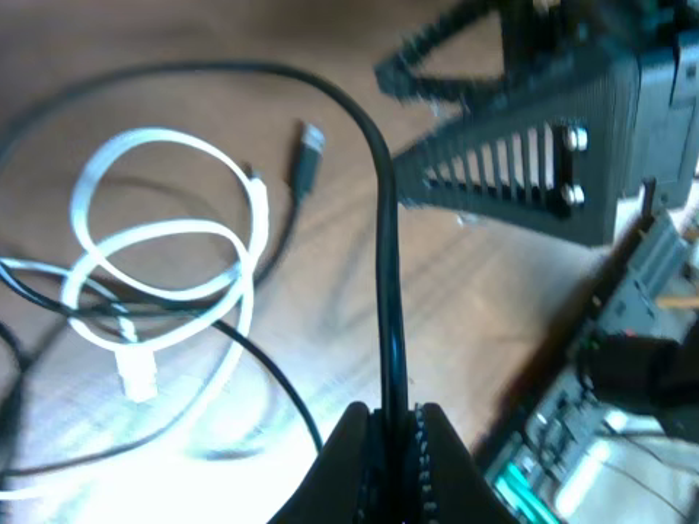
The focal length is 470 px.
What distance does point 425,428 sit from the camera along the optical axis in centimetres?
7.9

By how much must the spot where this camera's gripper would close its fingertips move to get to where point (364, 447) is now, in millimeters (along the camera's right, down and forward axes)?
(-6, -4, -19)

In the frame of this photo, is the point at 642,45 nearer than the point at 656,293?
Yes

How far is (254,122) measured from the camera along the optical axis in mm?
290

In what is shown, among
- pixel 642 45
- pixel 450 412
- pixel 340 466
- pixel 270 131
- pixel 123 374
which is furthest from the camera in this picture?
pixel 450 412

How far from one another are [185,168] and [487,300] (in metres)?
0.239

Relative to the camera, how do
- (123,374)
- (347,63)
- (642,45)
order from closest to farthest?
(642,45) → (123,374) → (347,63)

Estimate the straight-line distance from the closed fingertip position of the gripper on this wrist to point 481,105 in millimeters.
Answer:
102

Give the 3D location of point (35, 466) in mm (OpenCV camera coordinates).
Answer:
(-146, 96, 235)

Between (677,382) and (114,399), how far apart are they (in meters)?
0.350

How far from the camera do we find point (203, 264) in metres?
0.273

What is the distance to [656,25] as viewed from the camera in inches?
4.89

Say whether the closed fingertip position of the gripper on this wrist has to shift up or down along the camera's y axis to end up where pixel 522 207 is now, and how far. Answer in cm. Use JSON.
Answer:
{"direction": "up", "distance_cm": 5.3}

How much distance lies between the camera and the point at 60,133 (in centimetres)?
24.4

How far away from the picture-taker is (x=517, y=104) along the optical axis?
0.439 feet

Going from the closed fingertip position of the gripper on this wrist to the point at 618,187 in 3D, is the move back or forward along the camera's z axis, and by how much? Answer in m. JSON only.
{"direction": "forward", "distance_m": 0.043}

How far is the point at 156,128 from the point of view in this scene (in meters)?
0.265

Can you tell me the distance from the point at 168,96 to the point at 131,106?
0.77 inches

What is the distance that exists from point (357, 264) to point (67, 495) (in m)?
0.196

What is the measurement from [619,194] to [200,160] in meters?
0.218

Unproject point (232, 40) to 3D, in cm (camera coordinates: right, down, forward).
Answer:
(-6.8, -13.1, 28.5)

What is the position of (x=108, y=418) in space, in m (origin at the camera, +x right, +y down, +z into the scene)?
(-0.120, 0.079, 0.249)

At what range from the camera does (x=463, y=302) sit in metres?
0.360

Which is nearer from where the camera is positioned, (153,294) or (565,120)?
(565,120)

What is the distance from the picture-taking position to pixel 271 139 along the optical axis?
29.4cm

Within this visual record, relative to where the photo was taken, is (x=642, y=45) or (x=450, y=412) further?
(x=450, y=412)

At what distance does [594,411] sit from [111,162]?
390 mm
